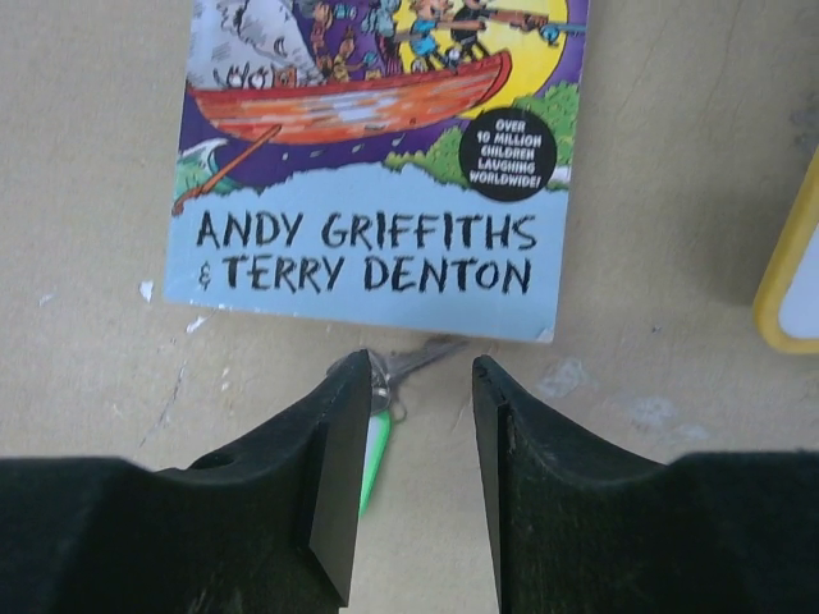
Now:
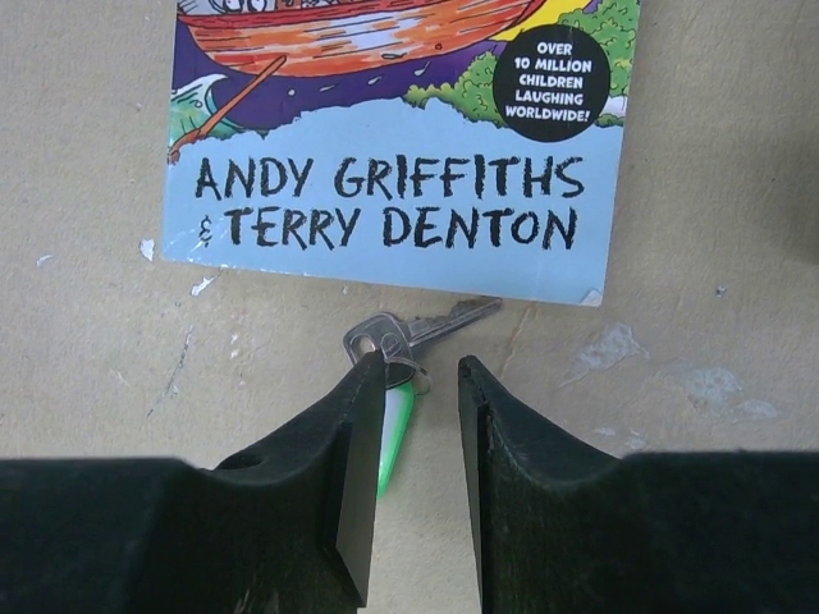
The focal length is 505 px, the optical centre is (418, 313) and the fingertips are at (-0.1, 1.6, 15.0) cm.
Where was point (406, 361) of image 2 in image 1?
[383, 393]
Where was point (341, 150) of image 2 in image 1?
[327, 206]
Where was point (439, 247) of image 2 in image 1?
[413, 291]
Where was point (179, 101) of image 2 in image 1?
[185, 162]
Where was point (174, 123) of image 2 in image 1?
[179, 180]
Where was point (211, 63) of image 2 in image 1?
[215, 130]
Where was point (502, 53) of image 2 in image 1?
[466, 128]
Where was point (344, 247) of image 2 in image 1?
[330, 291]
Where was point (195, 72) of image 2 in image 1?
[200, 137]
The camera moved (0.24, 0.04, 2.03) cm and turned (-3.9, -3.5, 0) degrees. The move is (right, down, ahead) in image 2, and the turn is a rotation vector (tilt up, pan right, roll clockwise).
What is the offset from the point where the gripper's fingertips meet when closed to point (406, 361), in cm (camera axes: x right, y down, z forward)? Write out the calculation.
Same point in image 1: (383, 393)
Lens distortion: small
Corrected for the turn = (383, 393) rotated by (3.9, 3.5, 0) degrees = (414, 358)
Disparity in x = 414 - 406 = 8 px, too small to triangulate
Depth by eye ~ 16.7 cm
Right of the camera = (x - centre x) * depth / focal length = (406 - 418) * 16.7 / 505 = -0.4 cm
Down from the camera = (y - centre y) * depth / focal length = (361 - 313) * 16.7 / 505 = 1.6 cm
From the fingertips = (right, down, depth) - fingertips = (-0.4, 1.6, 16.7) - (-0.1, 1.6, 15.0) = (-0.3, 0.0, 1.7) cm
Is that point where the fingertips would close? maybe
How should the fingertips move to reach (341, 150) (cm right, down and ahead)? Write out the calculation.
Same point in image 1: (327, 206)
Lens distortion: small
Corrected for the turn = (327, 206) rotated by (3.9, 3.5, 0) degrees = (357, 171)
Disparity in y = 171 - 150 = 21 px
Pixels from centre = 171 - 313 = -142 px
Depth = (focal length * move down - pixels from centre * move ahead) / disparity = (505 * 0.04 - (-142) * 2.03) / 21 = (20.2 - (-288.26)) / 21 = 308.46 / 21 = 14.7 cm
Right of the camera = (x - centre x) * depth / focal length = (341 - 418) * 14.7 / 505 = -2.2 cm
Down from the camera = (y - centre y) * depth / focal length = (150 - 313) * 14.7 / 505 = -4.7 cm
From the fingertips = (right, down, depth) - fingertips = (-2.2, -4.7, 14.7) - (-0.1, 1.6, 15.0) = (-2.1, -6.3, -0.3) cm
Is that point where the fingertips would close? no
